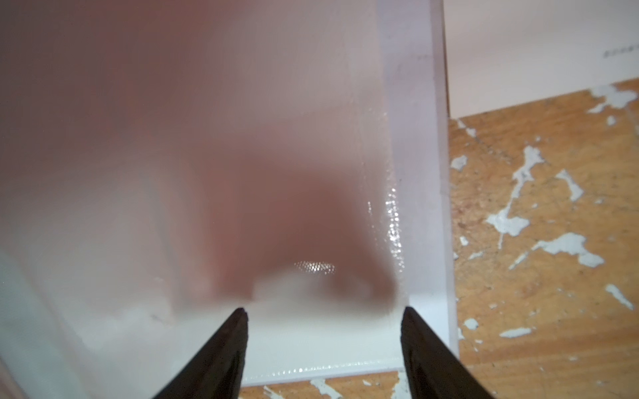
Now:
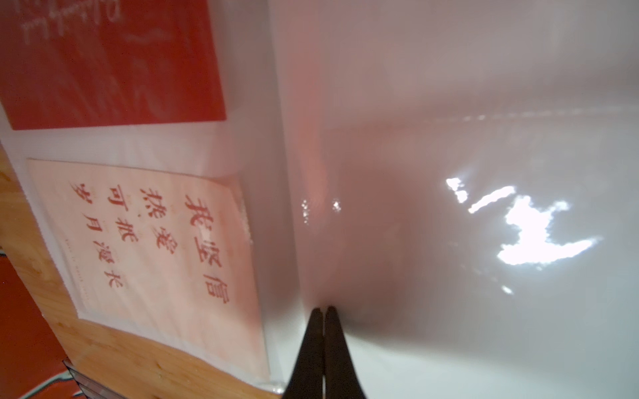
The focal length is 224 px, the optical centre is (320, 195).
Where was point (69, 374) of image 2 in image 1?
out of view
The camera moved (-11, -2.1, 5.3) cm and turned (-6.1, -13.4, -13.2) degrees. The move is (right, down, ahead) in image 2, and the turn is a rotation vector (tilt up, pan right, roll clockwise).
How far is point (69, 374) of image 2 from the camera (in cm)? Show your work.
In image 1: out of view, so can't triangulate
Depth by eye ≈ 32.0 cm
